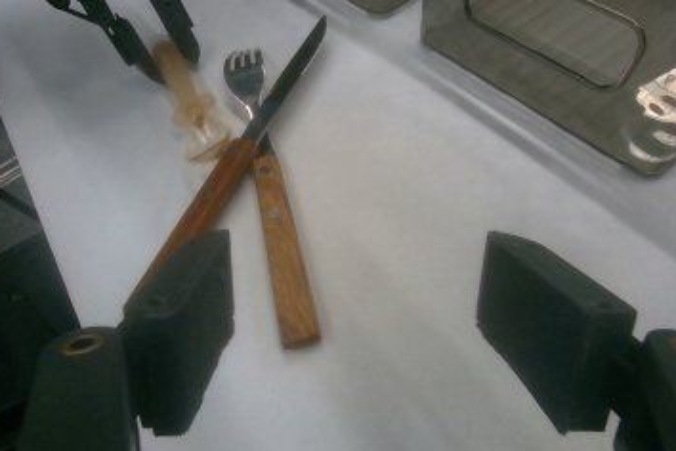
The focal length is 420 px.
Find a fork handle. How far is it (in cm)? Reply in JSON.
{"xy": [300, 333], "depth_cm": 16.3}
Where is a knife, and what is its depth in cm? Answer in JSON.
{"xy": [201, 214], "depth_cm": 19.3}
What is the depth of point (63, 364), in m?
0.060
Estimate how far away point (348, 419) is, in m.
0.155
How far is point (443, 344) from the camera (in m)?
0.164
